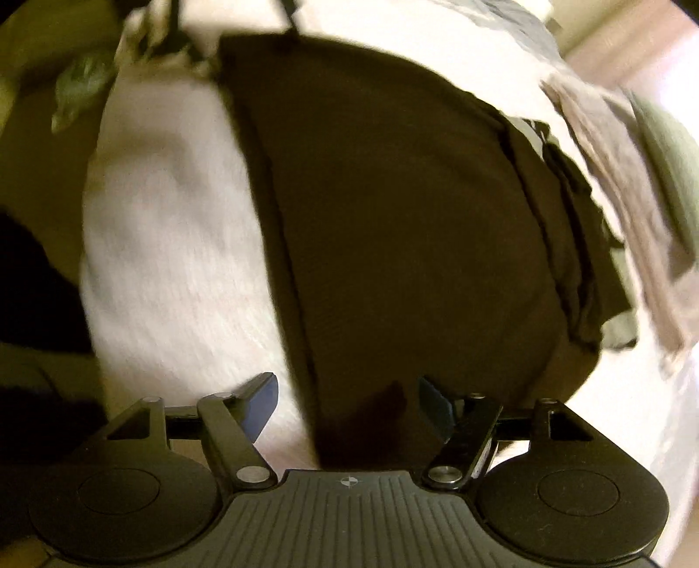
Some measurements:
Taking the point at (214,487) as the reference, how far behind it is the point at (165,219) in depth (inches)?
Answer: 3.5 inches.
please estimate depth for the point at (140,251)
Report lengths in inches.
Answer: Roughly 5.1 inches.
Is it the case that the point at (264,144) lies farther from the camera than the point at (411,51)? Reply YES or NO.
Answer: NO
